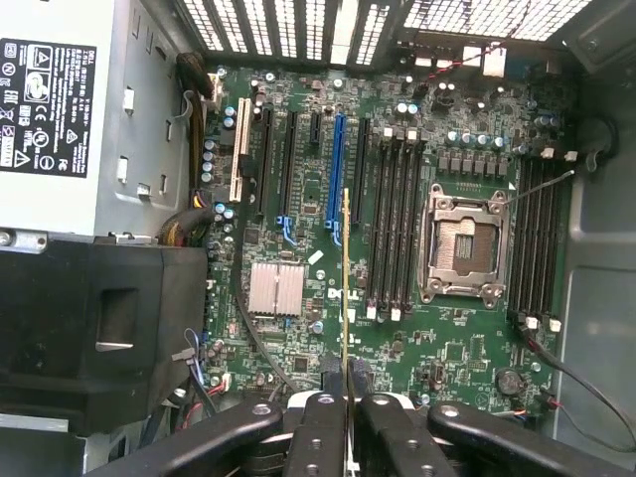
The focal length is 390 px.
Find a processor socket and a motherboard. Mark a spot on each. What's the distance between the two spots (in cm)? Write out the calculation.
Processor socket: at (464, 231), depth: about 33.6 cm
Motherboard: at (433, 156), depth: about 33.9 cm
Difference in the image plane: about 7.0 cm
Depth difference = 33.9 - 33.6 = 0.3 cm
Total distance = sqrt(difference in the image plane^2 + depth difference^2) = sqrt(7.0^2 + 0.3^2) = 7.0 cm
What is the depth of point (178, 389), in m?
0.273
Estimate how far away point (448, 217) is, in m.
0.332
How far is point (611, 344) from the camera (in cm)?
28.7
